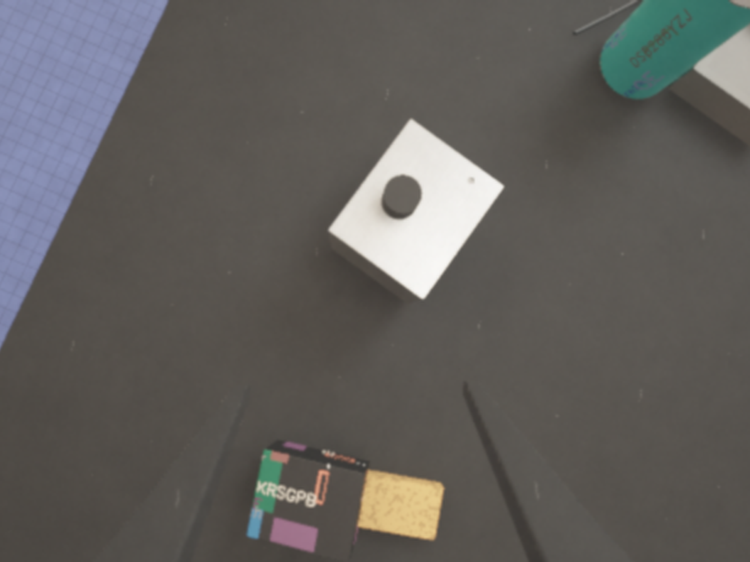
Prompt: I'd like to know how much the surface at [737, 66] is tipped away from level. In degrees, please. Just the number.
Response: 0

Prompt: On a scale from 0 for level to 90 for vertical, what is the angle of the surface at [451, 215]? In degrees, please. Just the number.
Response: 0

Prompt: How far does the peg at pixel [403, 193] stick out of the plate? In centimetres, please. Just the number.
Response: 2

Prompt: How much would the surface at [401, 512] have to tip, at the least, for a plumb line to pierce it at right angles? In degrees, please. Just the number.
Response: 0

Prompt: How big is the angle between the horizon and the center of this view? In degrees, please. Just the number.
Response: 83

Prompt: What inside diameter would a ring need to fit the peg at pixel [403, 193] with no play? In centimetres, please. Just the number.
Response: 3

